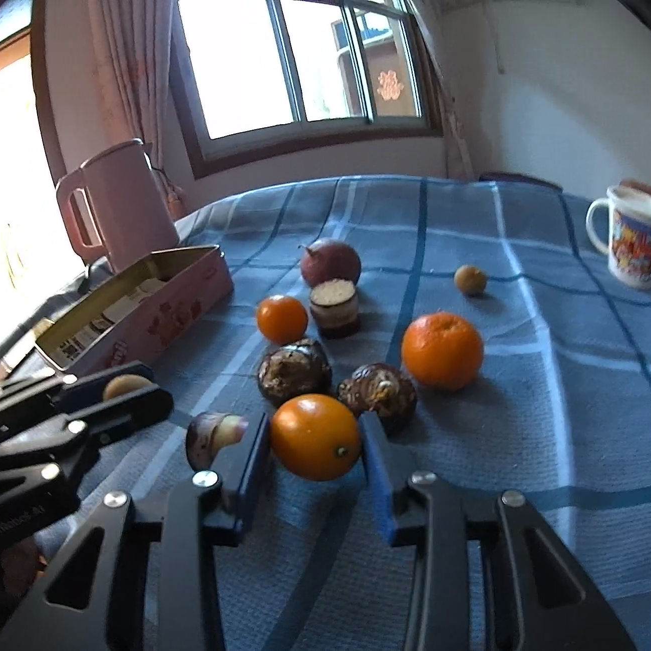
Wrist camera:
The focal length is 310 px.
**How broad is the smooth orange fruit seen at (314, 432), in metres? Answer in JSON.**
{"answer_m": 0.033}

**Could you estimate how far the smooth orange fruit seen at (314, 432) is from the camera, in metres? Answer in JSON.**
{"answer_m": 0.101}

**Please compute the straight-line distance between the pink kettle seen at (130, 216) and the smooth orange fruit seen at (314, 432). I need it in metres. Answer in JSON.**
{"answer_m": 0.486}

